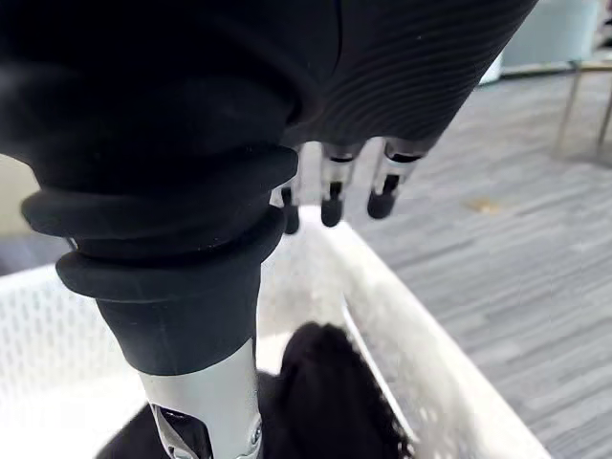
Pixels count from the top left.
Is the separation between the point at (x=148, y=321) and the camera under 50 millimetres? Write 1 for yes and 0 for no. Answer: 0
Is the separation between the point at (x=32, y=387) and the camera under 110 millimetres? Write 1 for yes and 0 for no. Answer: 0
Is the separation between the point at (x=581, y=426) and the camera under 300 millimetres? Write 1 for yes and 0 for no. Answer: 0
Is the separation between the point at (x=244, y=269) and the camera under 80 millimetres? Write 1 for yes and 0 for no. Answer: 1
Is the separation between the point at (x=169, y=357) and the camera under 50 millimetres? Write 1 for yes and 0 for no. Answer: 0
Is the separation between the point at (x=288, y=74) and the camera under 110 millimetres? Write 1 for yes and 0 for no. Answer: 1
